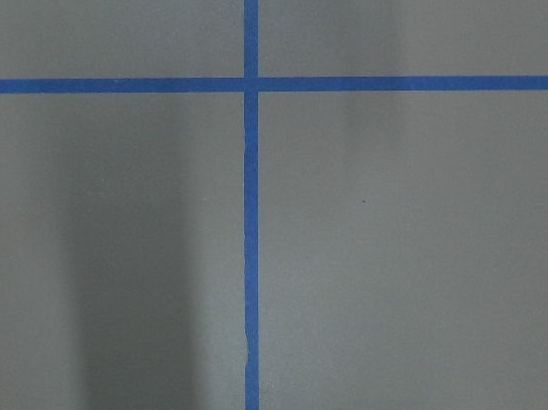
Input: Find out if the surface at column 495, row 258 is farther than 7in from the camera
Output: Yes
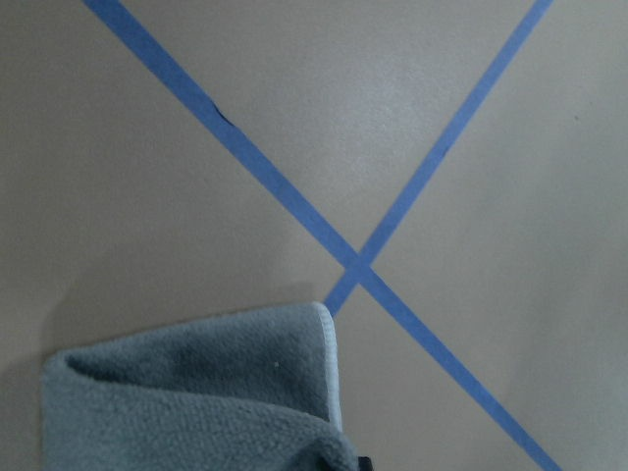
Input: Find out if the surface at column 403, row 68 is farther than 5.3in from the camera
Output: Yes
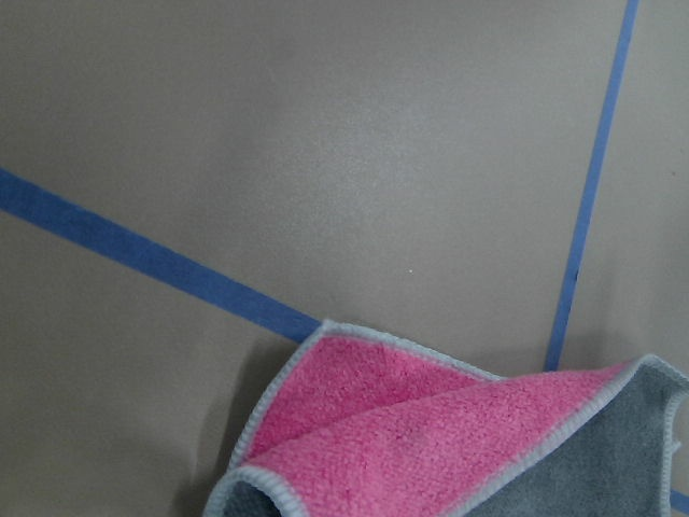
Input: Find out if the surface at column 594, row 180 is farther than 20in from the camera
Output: No
